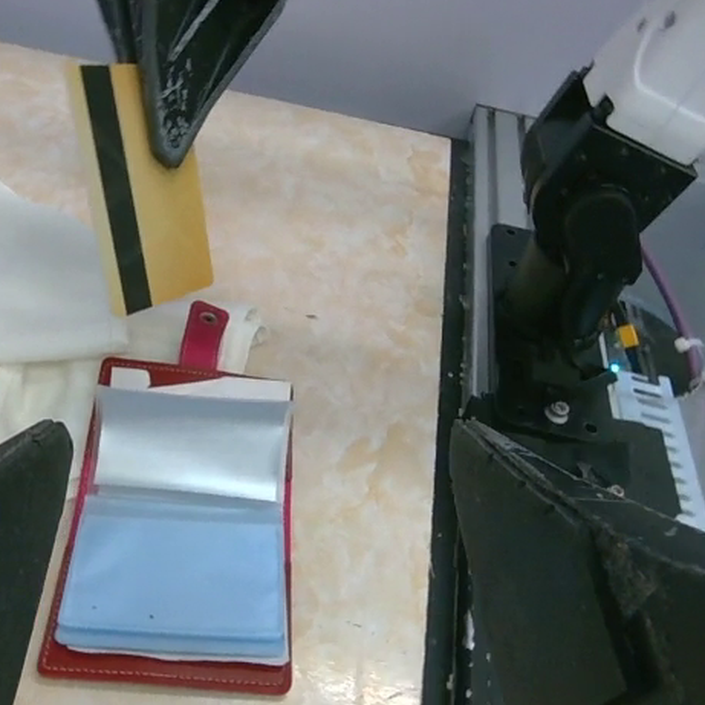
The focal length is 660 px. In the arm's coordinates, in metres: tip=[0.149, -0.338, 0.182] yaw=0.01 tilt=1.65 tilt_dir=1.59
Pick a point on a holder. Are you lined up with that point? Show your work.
Holder: pixel (172, 554)
Going straight down, the gripper lands at: (237, 687)
Offset right in the picture ≈ -0.031 m
Offset up in the picture ≈ 0.053 m
Picture right, in the arm's axes = (cos(yaw), sin(yaw)) = (cos(0.01), sin(0.01)) = (1.000, 0.010)
Picture up, in the arm's axes = (-sin(yaw), cos(yaw)) = (-0.010, 1.000)
Move = offset right × picture right + offset up × picture up = -0.031 × (1.000, 0.010) + 0.053 × (-0.010, 1.000) = (-0.032, 0.053) m
New position = tip + move = (0.149, -0.338) + (-0.032, 0.053) = (0.117, -0.285) m
Distance to move = √((-0.032)² + 0.053²) = 0.062 m
Lined up (within 0.02 m)? 0.062 ≥ 0.02, so no
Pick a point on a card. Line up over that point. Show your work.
Card: pixel (150, 216)
Going straight down, the gripper lands at: (237, 687)
Offset right in the picture ≈ -0.039 m
Offset up in the picture ≈ 0.115 m
Picture right, in the arm's axes = (cos(yaw), sin(yaw)) = (cos(0.01), sin(0.01)) = (1.000, 0.010)
Picture up, in the arm's axes = (-sin(yaw), cos(yaw)) = (-0.010, 1.000)
Move = offset right × picture right + offset up × picture up = -0.039 × (1.000, 0.010) + 0.115 × (-0.010, 1.000) = (-0.040, 0.115) m
New position = tip + move = (0.149, -0.338) + (-0.040, 0.115) = (0.109, -0.223) m
Distance to move = √((-0.040)² + 0.115²) = 0.122 m
Lined up before the move (within 0.02 m)? 0.122 ≥ 0.02, so no
